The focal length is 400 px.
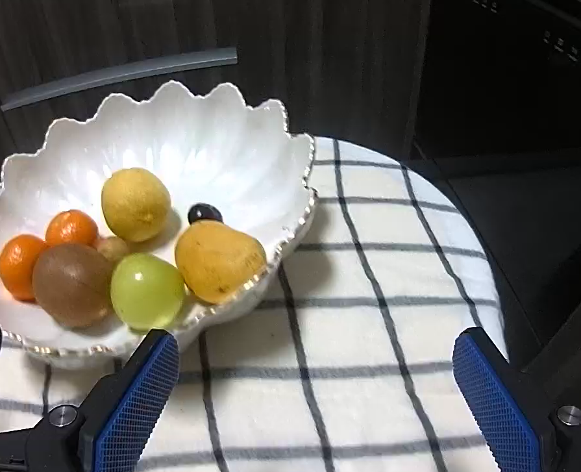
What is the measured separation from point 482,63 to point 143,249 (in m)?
0.587

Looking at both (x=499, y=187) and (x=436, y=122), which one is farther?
(x=436, y=122)

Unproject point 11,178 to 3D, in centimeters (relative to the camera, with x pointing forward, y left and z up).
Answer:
(29.9, 25.6, 5.0)

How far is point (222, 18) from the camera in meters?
0.711

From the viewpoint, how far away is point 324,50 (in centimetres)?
78.8

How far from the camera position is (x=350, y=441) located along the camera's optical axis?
0.203 m

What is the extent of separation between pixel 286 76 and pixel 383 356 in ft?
2.367

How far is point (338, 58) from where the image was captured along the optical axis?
2.636 ft

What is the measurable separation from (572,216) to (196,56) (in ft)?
2.439

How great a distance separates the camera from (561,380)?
460 mm

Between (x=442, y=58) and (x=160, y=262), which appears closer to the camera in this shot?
(x=160, y=262)

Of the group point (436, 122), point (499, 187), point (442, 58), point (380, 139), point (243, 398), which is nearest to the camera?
point (243, 398)

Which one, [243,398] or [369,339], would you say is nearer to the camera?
[243,398]

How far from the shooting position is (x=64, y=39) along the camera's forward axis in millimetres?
674

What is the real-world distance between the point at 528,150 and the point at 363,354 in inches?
17.45

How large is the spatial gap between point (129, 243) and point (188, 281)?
3.41 inches

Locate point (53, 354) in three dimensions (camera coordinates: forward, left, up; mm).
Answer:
(172, 121, -61)

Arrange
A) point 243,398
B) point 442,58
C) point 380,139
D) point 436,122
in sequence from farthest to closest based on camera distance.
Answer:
point 380,139 → point 436,122 → point 442,58 → point 243,398

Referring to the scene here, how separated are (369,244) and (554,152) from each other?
1.110 feet

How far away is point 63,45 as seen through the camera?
2.240ft

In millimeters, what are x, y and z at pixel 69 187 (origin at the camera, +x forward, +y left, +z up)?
(341, 212, 44)

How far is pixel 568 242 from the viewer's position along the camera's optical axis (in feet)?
1.443

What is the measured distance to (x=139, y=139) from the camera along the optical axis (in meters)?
0.370
